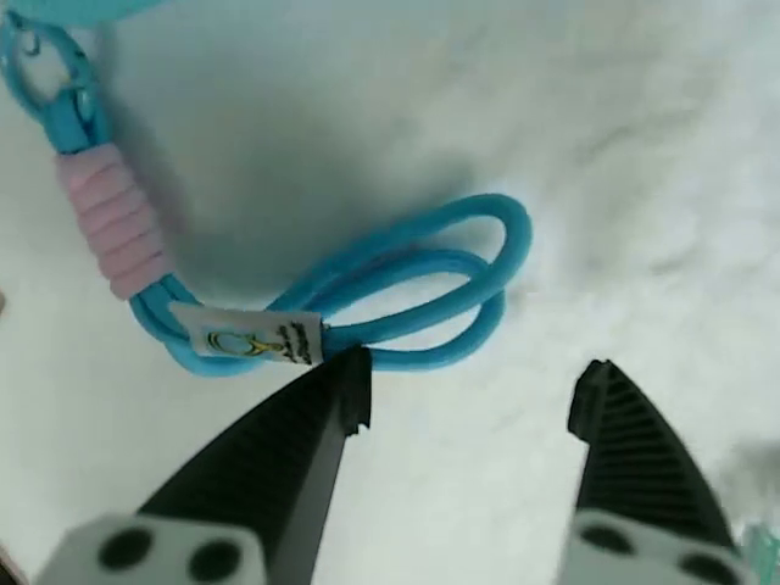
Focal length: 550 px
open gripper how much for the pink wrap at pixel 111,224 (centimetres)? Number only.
1.7

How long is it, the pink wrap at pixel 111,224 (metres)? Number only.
0.032

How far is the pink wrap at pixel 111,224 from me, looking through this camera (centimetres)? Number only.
12.9

